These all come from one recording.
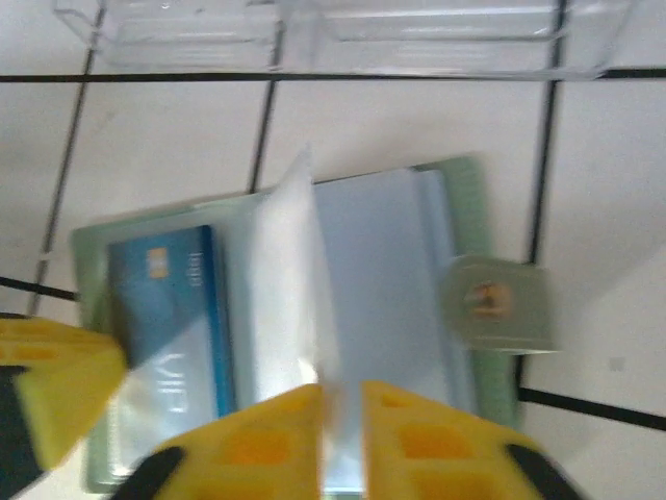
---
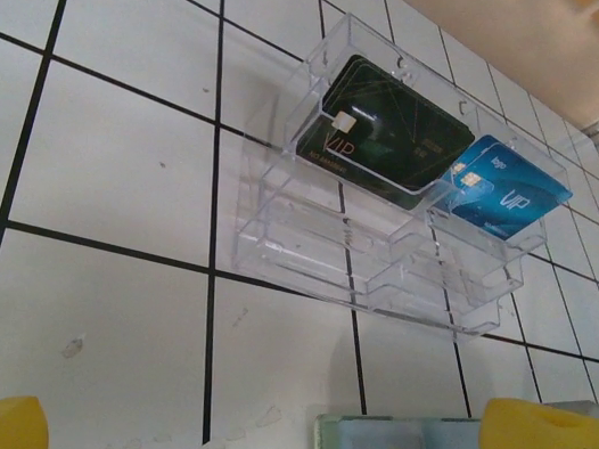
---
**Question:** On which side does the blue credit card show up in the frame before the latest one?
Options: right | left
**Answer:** left

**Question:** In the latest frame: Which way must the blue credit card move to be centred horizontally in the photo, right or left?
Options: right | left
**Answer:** left

